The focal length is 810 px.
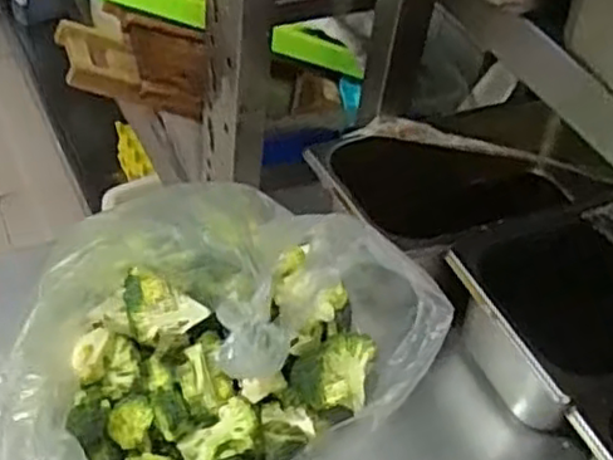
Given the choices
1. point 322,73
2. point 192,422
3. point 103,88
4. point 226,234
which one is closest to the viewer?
point 192,422

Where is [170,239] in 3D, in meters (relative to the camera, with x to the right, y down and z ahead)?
(-0.104, 0.008, 0.612)

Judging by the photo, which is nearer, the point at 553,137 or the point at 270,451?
the point at 270,451

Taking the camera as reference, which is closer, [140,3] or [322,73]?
[140,3]

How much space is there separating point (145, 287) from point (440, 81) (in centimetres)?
52.0

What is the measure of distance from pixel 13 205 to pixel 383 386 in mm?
1372

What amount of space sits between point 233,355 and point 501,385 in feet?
0.809

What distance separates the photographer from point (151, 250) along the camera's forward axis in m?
0.613

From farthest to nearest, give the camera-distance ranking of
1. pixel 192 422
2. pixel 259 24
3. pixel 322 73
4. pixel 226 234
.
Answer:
pixel 322 73 > pixel 259 24 > pixel 226 234 > pixel 192 422

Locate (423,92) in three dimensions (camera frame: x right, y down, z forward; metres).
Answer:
(0.141, -0.164, 0.996)

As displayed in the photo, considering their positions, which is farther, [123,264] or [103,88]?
[103,88]

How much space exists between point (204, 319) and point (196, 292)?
2.3cm

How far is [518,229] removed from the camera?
2.288 ft

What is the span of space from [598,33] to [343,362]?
0.299m

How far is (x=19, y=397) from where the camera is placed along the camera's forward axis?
0.485 meters

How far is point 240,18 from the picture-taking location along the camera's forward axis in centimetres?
72.9

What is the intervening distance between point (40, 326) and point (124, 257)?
0.082 meters

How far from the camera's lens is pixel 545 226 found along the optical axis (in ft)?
2.279

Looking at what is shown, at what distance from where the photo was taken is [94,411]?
0.565 meters

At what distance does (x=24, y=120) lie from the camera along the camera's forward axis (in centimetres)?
186.5

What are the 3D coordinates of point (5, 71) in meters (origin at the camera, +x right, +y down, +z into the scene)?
(-0.722, -0.378, 1.949)

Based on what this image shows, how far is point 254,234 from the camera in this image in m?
0.661

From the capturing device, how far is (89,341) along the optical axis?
1.950 feet
